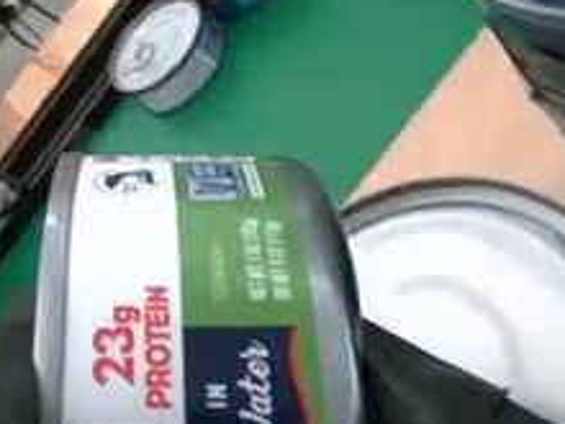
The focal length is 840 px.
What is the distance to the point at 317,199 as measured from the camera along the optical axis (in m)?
0.100

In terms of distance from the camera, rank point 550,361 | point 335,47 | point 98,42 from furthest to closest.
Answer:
point 98,42
point 335,47
point 550,361

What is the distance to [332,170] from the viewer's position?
507mm

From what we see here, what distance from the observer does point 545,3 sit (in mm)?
104

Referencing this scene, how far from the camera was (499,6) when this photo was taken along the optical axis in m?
0.112

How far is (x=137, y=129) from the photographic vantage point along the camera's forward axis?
0.631 meters

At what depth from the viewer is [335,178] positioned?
0.502 meters

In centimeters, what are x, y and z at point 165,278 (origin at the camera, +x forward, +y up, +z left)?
(8.7, -0.7, 1.2)

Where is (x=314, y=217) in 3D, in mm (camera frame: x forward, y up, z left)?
(98, -1, -3)

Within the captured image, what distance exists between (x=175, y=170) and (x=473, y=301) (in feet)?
0.273

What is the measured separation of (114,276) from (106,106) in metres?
0.598

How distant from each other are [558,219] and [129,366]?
0.356 feet

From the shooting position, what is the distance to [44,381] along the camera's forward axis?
0.265 feet

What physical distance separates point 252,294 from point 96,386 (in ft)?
0.062

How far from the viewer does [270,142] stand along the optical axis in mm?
544

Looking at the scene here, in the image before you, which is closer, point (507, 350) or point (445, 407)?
point (445, 407)

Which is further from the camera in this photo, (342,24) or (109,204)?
(342,24)

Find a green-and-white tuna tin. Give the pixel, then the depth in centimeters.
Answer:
(201, 394), 8.2 centimeters
